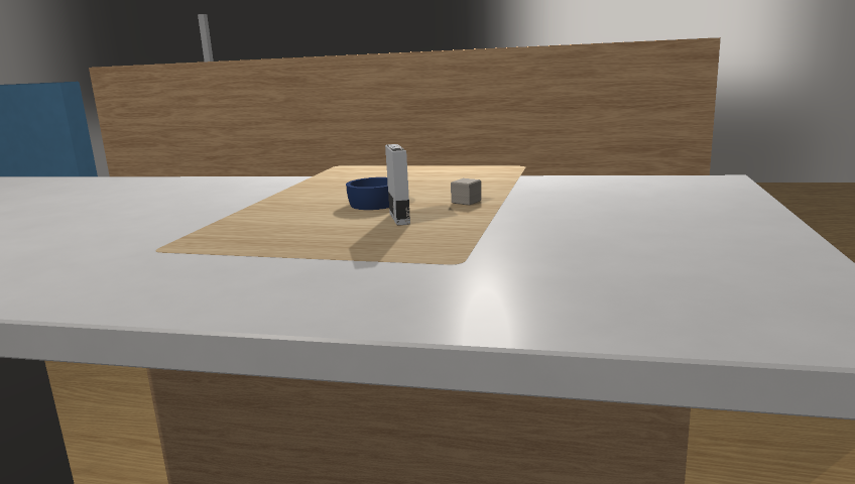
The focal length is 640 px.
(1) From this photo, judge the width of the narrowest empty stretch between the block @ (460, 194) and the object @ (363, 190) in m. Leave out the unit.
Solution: 0.057
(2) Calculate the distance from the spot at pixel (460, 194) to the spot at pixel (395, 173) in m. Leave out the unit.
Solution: 0.108
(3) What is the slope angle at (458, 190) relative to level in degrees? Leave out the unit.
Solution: 90
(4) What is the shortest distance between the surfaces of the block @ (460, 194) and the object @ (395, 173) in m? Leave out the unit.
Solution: 0.064
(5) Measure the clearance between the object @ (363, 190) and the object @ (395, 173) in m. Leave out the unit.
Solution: 0.024
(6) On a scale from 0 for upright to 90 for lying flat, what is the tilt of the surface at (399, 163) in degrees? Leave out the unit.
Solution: 0
